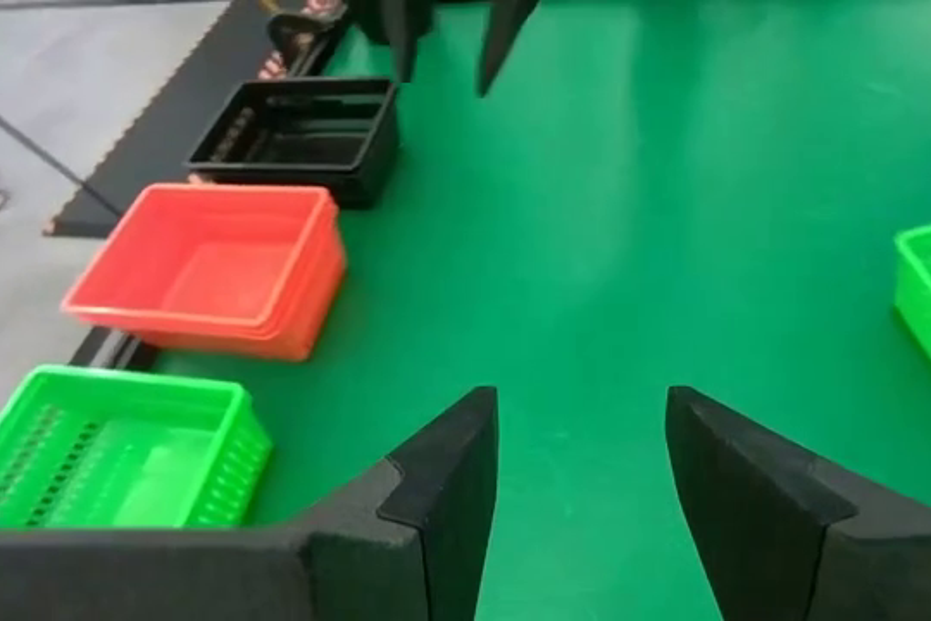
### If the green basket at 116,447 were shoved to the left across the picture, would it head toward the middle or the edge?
the edge

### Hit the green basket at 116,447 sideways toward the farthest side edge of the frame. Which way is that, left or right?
right

